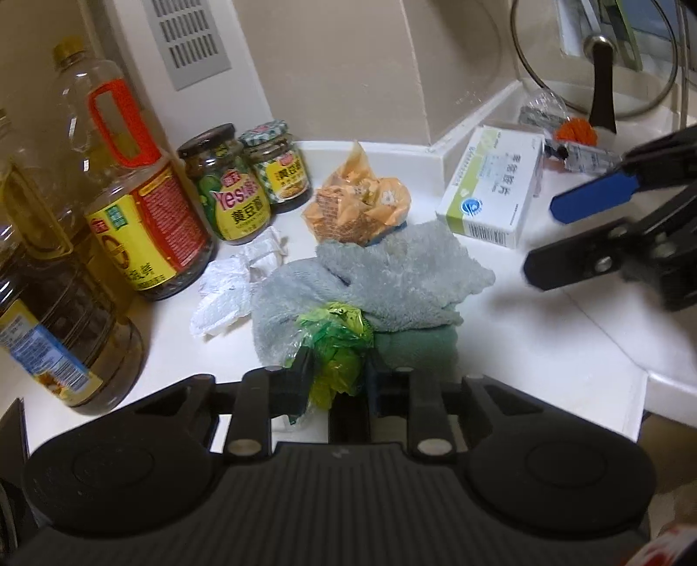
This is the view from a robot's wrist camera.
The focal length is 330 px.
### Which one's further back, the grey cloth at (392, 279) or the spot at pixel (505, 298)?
the spot at pixel (505, 298)

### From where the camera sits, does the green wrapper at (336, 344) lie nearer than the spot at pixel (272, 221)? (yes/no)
yes

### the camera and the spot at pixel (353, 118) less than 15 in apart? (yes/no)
yes

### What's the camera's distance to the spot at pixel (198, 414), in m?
~0.07 m

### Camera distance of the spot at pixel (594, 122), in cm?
~38 cm

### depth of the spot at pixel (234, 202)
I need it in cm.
~31 cm

